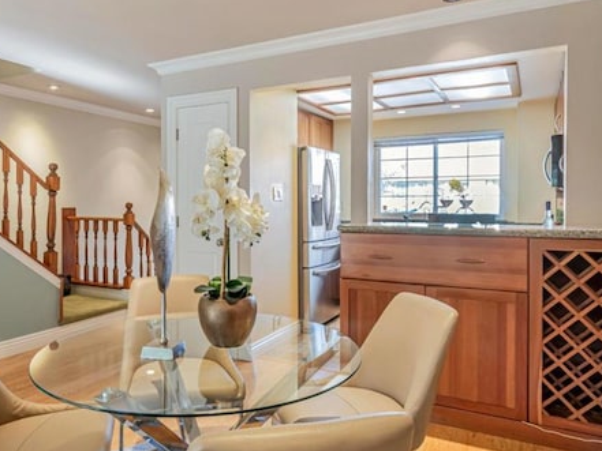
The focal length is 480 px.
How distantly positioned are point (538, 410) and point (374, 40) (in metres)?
2.38

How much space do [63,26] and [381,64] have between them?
2.11 meters

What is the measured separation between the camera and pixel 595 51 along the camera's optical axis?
8.85 ft

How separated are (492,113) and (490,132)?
0.23m

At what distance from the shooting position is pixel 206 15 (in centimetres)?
294

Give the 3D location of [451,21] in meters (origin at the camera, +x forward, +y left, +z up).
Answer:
(2.99, -0.90, 1.24)

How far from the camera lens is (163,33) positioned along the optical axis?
3221 millimetres

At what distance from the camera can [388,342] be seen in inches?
80.4

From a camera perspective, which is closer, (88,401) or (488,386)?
(88,401)

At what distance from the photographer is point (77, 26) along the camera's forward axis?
3.06 meters

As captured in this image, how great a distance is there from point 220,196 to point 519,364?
1840 millimetres

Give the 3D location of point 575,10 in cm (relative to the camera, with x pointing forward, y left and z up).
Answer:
(273, -148, 117)

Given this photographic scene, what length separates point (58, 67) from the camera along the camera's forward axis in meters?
4.03

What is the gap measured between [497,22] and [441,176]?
12.6 feet

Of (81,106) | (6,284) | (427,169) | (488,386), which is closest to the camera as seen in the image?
(488,386)

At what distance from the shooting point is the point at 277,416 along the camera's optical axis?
188 centimetres

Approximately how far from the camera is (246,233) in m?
1.76

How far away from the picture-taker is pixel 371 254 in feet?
9.62

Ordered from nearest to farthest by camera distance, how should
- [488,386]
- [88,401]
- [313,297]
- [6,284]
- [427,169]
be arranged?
[88,401], [488,386], [6,284], [313,297], [427,169]

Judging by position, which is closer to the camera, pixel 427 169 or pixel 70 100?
pixel 70 100

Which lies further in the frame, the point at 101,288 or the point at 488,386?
the point at 101,288

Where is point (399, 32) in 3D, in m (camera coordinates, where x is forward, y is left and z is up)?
(3.14, -0.62, 1.24)

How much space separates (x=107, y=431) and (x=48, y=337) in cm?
301
